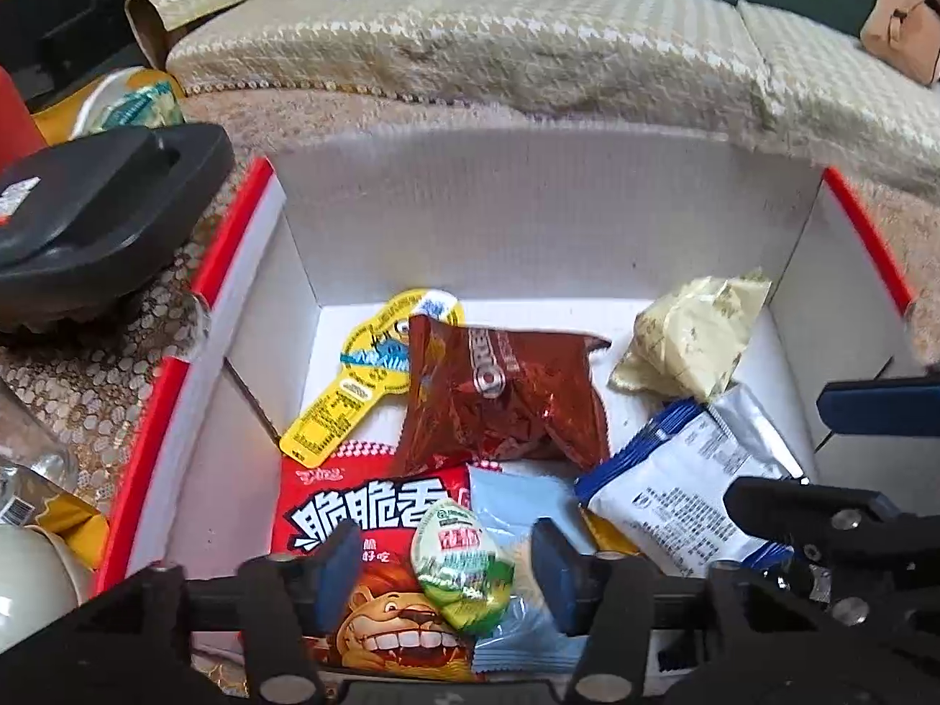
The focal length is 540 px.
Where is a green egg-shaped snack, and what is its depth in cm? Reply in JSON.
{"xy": [464, 567], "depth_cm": 17.9}
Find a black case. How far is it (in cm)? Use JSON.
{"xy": [72, 219], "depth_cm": 23.7}
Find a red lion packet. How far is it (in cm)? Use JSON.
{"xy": [381, 571], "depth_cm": 19.0}
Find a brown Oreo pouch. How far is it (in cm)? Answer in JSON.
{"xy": [500, 391], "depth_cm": 20.7}
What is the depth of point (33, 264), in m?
0.229
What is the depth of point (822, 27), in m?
0.817
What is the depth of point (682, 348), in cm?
21.7
